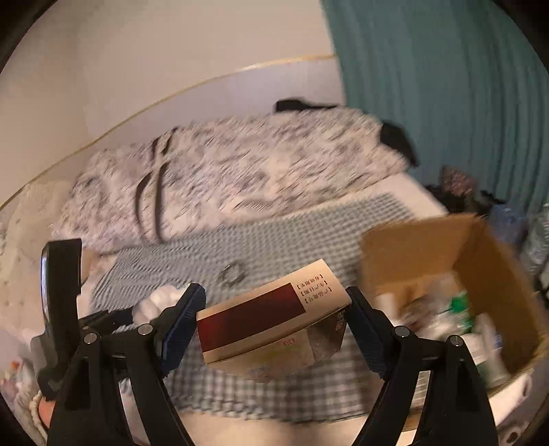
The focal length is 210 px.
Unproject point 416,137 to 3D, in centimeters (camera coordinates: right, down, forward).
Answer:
(106.3, -69.4, 121.8)

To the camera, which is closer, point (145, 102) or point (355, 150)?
point (355, 150)

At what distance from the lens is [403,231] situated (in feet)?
0.93

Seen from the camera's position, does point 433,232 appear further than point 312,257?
No

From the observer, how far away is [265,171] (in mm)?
658

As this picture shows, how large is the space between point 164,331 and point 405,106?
5.459ft

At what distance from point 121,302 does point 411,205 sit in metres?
0.91

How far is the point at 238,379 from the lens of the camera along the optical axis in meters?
0.28

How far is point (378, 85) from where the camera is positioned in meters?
1.02

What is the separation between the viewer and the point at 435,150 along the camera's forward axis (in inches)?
49.47

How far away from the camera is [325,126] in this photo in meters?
0.73

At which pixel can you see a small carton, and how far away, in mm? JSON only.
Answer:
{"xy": [271, 319], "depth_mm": 92}

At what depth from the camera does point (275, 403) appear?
242 mm

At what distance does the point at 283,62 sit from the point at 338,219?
1054 mm

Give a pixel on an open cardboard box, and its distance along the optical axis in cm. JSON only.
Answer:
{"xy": [446, 261], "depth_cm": 30.3}

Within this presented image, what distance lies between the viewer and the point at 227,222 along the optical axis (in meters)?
0.64

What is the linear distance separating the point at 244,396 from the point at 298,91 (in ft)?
4.52

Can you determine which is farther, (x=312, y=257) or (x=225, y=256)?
(x=225, y=256)

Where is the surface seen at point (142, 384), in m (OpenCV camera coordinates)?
(-0.042, 0.049, 0.044)
